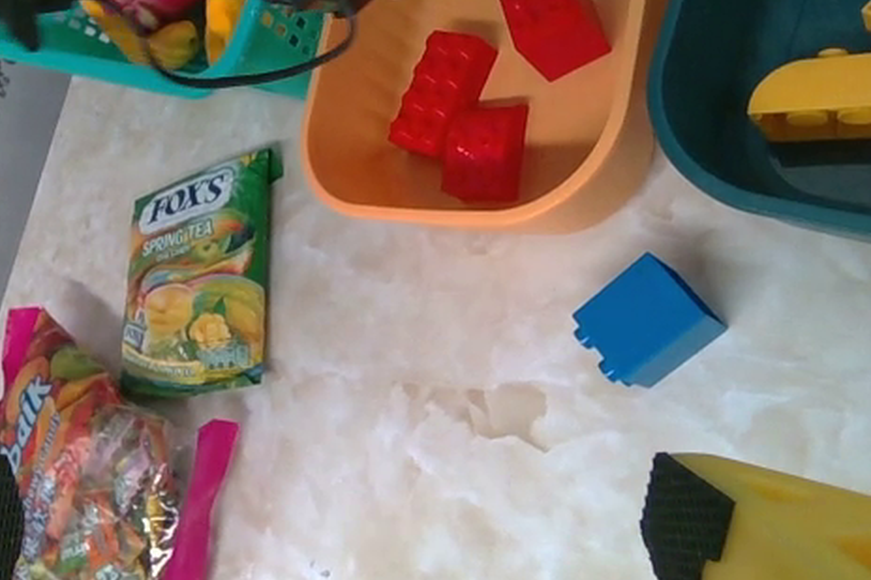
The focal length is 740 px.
Comparing the real sizes of the candy bag @ (194,331) and the small blue lego @ (644,321), the larger is the candy bag.
From the camera's view, relative to the candy bag @ (194,331), the small blue lego @ (644,321) is on the right.
the depth move for the small blue lego @ (644,321) to reach the candy bag @ (194,331), relative to the camera, is farther
